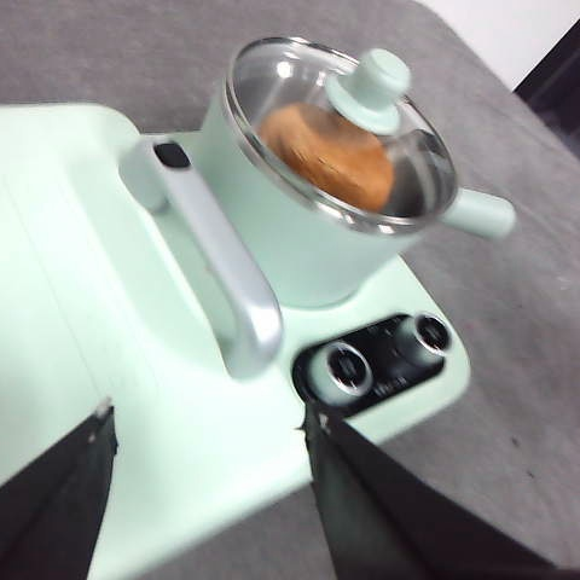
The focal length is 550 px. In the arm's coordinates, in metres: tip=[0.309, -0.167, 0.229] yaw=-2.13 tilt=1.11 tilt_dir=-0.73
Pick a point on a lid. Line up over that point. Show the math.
Lid: at (328, 121)
Spot straight below the gripper: (113, 565)
Gap right in the image ≈ 0.086 m
Gap up in the image ≈ 0.233 m
Image right, in the arm's axes = (cos(yaw), sin(yaw)) = (cos(-2.13), sin(-2.13)) = (-0.531, -0.848)
Image up, in the arm's axes = (-sin(yaw), cos(yaw)) = (0.848, -0.531)
Move = gap right * image right + gap up * image up = 0.086 * (-0.531, -0.848) + 0.233 * (0.848, -0.531) = (0.152, -0.197) m
Goal = tip + move = (0.309, -0.167) + (0.152, -0.197) = (0.461, -0.364) m
Distance to move = sqrt(0.152^2 + (-0.197)^2) = 0.249 m
Lined up before moving (within 0.02 m)? 0.249 >= 0.02, so no
